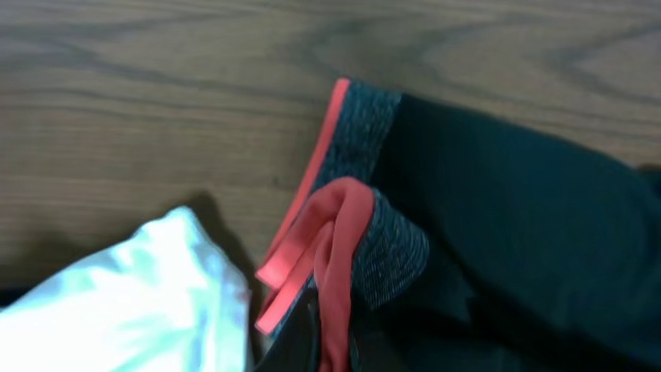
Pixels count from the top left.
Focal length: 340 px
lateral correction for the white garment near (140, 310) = left
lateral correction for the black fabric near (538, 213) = right
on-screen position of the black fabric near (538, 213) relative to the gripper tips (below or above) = above
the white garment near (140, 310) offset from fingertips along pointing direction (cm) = 6.7
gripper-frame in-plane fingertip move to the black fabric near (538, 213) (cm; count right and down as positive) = 14.1, 4.4
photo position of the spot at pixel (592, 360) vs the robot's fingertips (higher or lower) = lower
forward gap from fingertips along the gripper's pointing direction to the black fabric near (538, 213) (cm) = 12.5
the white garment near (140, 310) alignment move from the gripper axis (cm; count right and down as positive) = -10.8, 7.3
